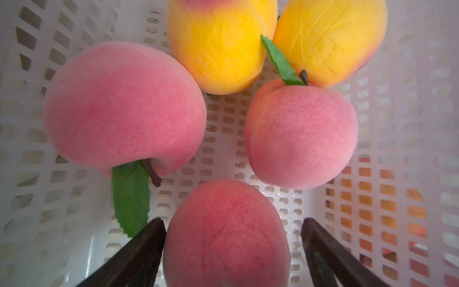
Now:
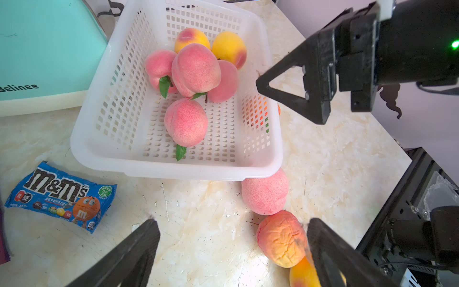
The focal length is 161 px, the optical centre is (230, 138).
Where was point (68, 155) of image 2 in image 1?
out of view
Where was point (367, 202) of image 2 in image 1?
out of view
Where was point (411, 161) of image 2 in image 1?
out of view
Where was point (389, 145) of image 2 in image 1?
out of view
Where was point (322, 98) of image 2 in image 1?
moved
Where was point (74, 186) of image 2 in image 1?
out of view
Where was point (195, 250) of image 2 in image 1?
out of view
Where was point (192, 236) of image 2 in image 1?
out of view
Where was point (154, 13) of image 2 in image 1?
out of view
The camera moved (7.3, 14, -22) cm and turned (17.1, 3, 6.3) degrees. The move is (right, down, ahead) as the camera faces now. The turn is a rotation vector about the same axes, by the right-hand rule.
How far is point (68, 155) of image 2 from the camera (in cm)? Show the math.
In image 1: out of view, so can't triangulate
Depth by eye ≈ 25.5 cm
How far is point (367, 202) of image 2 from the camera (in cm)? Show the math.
In image 1: out of view, so can't triangulate
Depth by eye ≈ 37.2 cm
